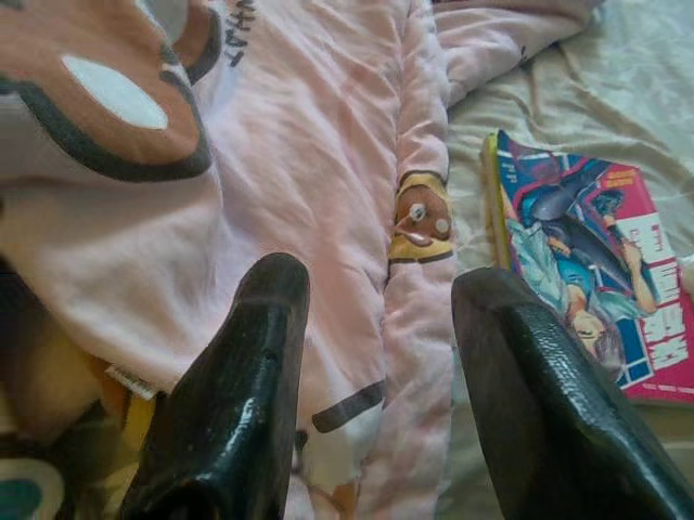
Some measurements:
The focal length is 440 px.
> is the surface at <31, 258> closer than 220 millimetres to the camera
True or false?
True
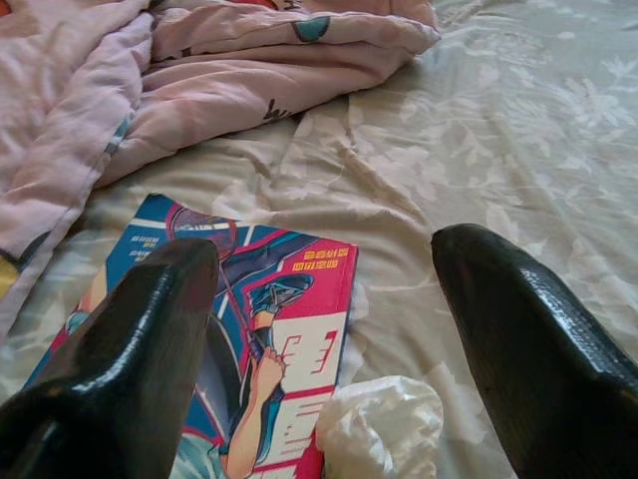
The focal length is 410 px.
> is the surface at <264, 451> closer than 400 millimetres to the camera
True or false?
True
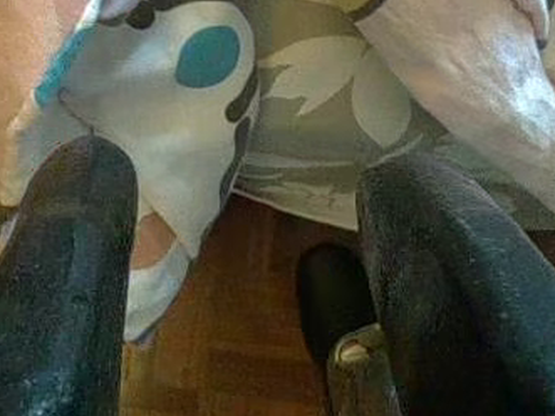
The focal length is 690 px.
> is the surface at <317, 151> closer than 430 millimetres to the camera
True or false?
True
